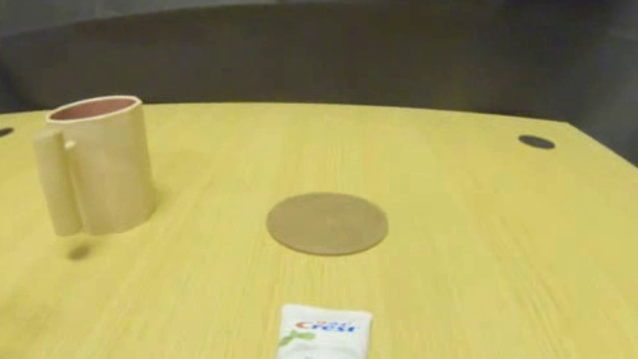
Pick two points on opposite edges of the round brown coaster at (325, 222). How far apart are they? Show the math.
True size ≈ 9.4 cm
Opposite edges: (266, 224), (388, 224)
Size in pixels = 388 - 266 = 122 px
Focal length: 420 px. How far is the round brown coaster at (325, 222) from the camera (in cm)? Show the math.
Depth = focal length * true size / size in pixels = 420 * 9.4 / 122 = 32.4 cm
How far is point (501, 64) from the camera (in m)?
0.555
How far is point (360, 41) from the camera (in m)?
0.580
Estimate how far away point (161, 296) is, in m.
0.246
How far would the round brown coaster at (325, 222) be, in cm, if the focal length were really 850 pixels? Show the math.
Depth = focal length * true size / size in pixels = 850 * 9.4 / 122 = 65.5 cm
